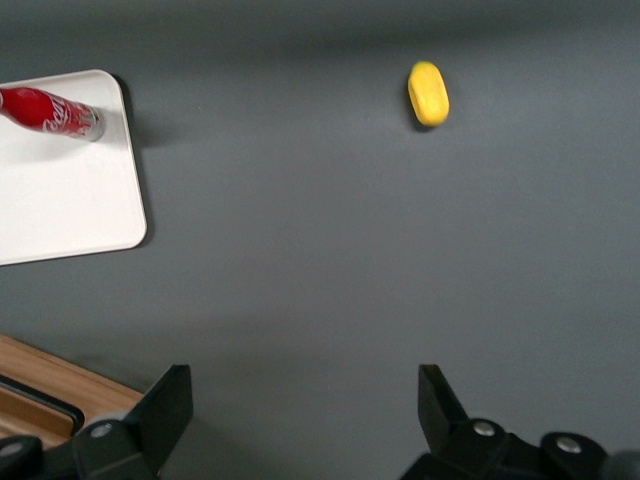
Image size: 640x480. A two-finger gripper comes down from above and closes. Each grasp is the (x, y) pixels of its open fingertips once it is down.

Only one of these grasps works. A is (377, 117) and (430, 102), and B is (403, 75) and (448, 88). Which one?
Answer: B

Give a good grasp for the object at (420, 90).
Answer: [[403, 104], [447, 88]]

